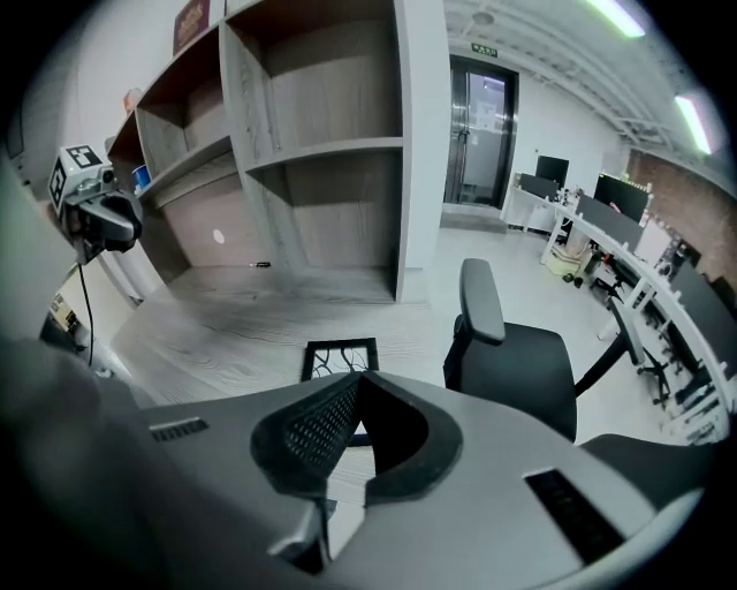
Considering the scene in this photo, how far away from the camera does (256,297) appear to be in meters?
0.39

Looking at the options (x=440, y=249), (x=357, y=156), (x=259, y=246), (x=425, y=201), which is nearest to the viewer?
(x=357, y=156)

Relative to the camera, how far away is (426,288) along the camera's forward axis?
389 mm

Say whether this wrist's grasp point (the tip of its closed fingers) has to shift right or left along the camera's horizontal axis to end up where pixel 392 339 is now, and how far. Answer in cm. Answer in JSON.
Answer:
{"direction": "right", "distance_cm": 5.2}

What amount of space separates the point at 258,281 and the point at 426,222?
0.47 m

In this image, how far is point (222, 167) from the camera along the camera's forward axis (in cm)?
30.5

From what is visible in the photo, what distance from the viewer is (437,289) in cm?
168.8

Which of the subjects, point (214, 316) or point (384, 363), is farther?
point (214, 316)

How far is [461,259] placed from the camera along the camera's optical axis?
6.788 ft

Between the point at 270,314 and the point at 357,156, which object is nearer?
the point at 357,156

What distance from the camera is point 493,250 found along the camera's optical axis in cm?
223.9

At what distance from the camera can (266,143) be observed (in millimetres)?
245

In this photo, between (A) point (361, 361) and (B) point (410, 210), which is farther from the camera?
(B) point (410, 210)

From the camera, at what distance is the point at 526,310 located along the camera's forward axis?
1.38 meters

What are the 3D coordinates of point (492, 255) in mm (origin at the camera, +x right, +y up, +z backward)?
(1794, 498, -2133)

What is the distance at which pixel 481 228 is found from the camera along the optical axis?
2.69m

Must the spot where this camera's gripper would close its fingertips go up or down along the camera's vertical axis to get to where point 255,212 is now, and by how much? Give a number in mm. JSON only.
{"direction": "up", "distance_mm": 192}

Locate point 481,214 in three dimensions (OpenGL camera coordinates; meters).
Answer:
(2.231, 1.452, -2.836)

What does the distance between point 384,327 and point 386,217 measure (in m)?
0.24

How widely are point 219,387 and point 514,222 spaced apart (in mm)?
4494

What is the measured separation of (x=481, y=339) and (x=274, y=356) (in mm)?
377

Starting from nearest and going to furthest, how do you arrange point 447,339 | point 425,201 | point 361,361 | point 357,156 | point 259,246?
point 361,361 < point 357,156 < point 425,201 < point 259,246 < point 447,339

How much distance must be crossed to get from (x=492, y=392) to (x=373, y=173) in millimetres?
653

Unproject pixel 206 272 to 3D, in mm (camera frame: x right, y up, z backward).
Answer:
(-596, 66, -514)

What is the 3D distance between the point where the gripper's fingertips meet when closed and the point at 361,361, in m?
0.16

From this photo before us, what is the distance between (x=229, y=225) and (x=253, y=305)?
0.28 m

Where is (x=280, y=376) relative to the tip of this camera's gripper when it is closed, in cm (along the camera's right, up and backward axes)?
(-12.9, -8.3, -13.7)
